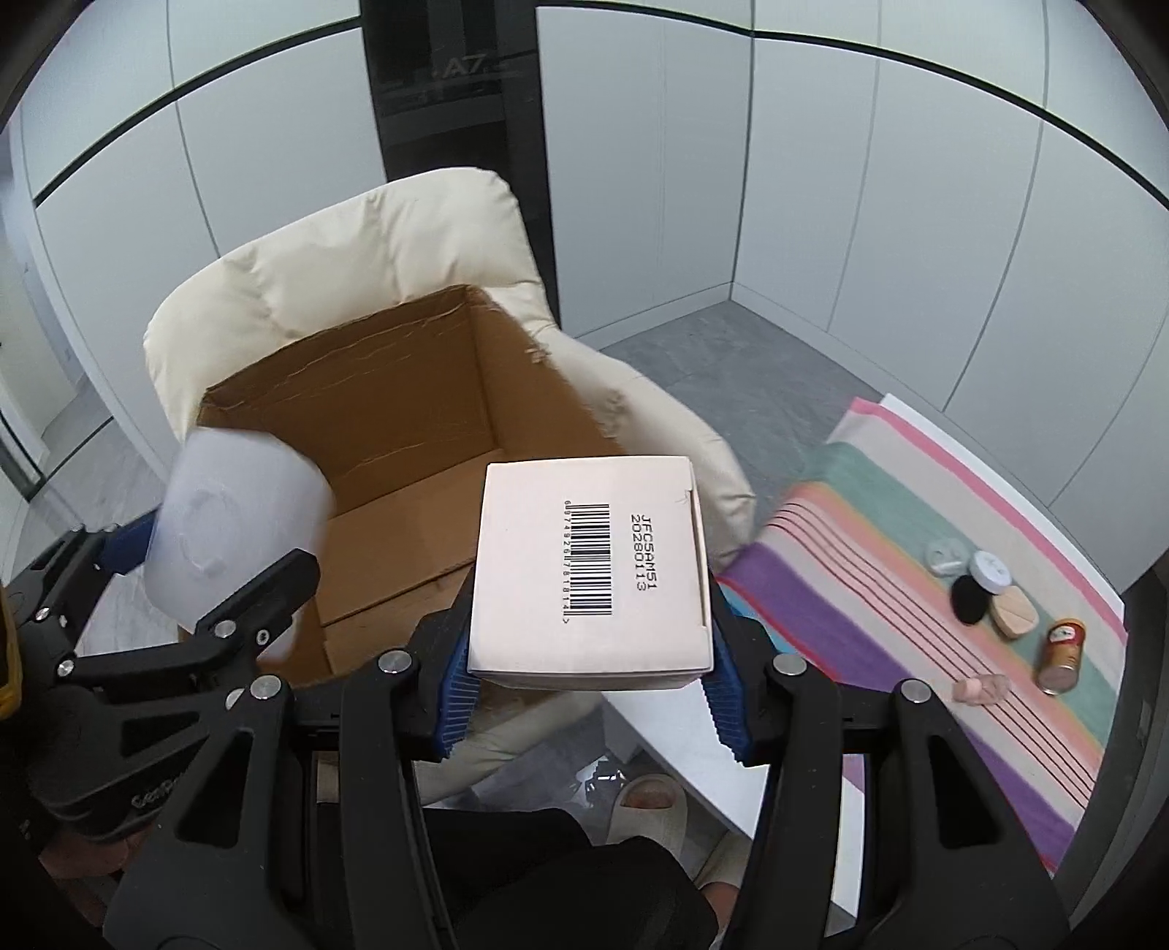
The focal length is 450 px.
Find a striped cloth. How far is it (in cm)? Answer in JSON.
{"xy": [838, 582], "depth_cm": 35.0}
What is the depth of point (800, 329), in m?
1.371
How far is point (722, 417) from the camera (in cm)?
115.6
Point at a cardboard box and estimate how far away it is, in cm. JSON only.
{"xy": [590, 568], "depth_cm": 9.2}
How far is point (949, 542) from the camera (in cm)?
34.7
